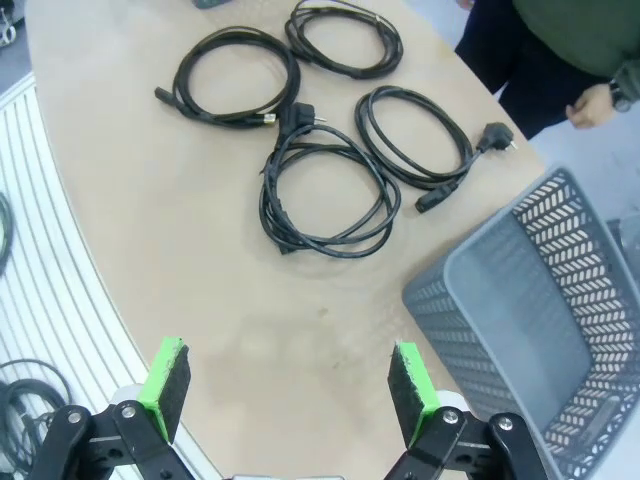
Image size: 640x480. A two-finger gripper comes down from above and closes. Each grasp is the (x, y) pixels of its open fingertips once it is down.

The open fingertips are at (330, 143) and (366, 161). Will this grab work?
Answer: No

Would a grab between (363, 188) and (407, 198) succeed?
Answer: Yes

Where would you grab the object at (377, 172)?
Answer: [[259, 159], [296, 174]]

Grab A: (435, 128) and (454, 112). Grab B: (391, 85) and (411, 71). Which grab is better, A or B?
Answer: A

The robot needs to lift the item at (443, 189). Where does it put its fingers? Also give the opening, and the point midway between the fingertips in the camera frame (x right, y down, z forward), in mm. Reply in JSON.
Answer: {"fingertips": [[451, 152], [480, 172]], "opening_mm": 47, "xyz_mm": [193, -112, 447]}

